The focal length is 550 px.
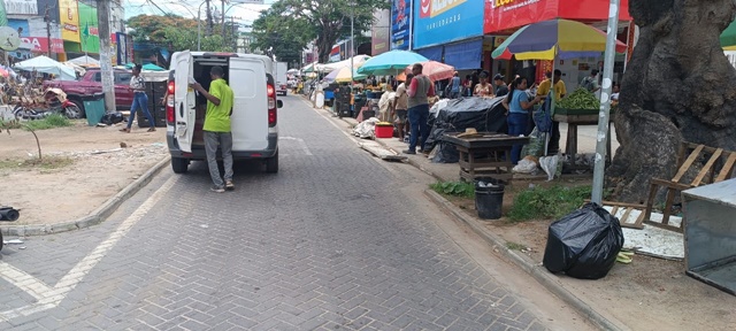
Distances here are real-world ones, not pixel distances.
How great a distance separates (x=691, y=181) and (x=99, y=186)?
7.86m

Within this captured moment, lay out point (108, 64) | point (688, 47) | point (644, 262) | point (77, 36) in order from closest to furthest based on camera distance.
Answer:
point (644, 262) → point (688, 47) → point (108, 64) → point (77, 36)

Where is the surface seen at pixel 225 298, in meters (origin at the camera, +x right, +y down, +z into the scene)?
(-1.14, 1.07, 4.38)

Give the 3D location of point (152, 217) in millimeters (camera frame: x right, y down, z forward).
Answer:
(-2683, 651, 6797)

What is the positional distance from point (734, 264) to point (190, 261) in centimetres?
503

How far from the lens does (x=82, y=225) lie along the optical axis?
6.27 m

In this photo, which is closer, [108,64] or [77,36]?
[108,64]

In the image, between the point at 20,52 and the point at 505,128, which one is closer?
the point at 505,128

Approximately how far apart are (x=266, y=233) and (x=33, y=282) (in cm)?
231

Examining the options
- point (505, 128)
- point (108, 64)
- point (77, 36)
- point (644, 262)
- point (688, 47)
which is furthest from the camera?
point (77, 36)

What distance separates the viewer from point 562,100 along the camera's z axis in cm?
943

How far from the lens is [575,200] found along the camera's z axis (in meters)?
7.13

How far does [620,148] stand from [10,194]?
8410 mm

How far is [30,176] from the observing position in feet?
28.7

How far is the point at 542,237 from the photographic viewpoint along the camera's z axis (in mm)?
6109

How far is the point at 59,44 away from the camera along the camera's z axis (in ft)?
143

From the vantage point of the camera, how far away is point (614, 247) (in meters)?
4.73

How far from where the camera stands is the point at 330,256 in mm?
5480

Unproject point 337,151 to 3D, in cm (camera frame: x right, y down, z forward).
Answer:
(-75, -35, 1338)

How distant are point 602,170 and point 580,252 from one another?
1.25 meters

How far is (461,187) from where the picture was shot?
836 centimetres

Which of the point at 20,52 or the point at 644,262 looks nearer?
the point at 644,262

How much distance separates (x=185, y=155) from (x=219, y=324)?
215 inches
